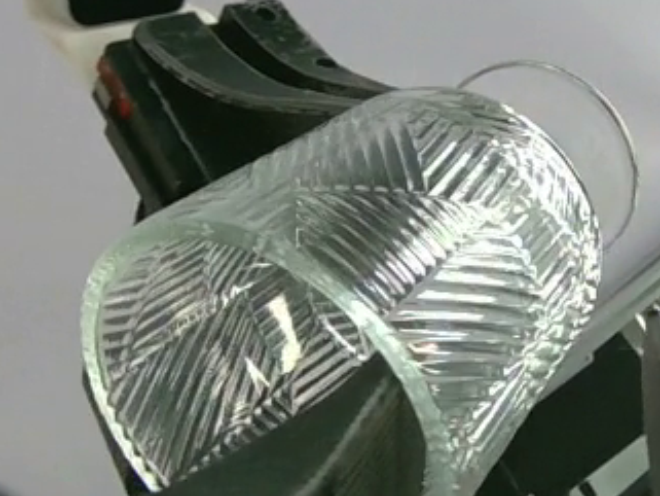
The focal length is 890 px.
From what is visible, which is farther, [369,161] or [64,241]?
[64,241]

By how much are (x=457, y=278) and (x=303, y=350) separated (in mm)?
38

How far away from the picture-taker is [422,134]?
0.561ft

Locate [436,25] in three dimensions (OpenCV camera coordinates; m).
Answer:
(0.091, -0.189, 0.752)

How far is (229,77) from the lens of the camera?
0.913ft

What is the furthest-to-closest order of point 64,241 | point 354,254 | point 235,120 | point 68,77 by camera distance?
1. point 64,241
2. point 68,77
3. point 235,120
4. point 354,254

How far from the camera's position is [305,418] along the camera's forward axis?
10.4 cm

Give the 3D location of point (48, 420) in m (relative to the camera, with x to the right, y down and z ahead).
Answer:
(-0.225, 0.143, 0.817)

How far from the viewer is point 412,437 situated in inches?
4.57

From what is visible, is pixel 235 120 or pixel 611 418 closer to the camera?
pixel 235 120

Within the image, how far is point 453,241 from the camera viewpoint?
0.15 m

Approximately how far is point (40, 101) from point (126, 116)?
457 millimetres

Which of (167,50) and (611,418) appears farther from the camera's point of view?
(611,418)

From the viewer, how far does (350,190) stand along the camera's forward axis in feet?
0.51

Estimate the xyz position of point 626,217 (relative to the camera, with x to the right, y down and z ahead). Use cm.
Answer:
(29.7, -3.1, 86.4)

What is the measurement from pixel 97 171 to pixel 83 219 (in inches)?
1.58

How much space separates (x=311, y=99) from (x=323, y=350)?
0.347ft

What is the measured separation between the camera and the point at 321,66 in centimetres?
29.0

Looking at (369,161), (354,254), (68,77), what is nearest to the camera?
(354,254)

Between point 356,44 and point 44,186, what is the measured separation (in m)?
0.26

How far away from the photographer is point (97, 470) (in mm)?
845

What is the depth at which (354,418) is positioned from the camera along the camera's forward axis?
3.94 inches
